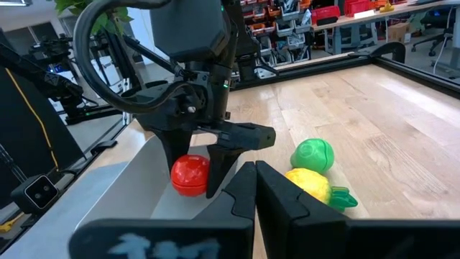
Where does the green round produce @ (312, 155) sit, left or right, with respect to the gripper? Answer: Confirmed: right.
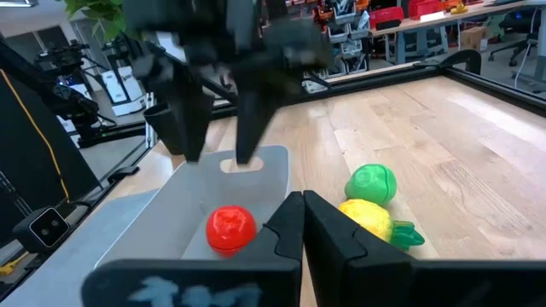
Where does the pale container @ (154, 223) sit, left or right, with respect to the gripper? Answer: Confirmed: left.
